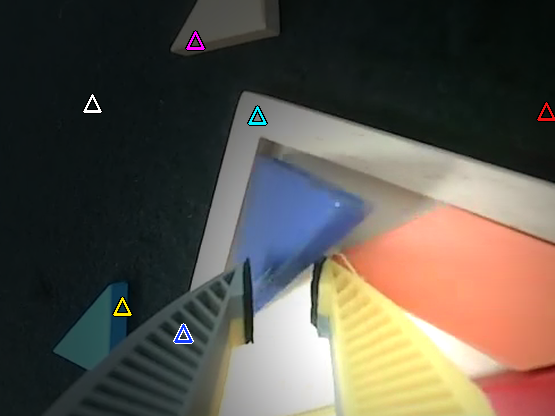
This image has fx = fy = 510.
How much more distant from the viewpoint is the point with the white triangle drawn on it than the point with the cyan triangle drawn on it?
1.9 inches
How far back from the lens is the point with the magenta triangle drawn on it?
5.9 inches
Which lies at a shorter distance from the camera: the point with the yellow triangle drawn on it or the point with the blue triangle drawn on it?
The point with the blue triangle drawn on it
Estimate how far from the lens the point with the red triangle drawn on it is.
4.2 inches
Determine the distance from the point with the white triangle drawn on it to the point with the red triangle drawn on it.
6.0 inches
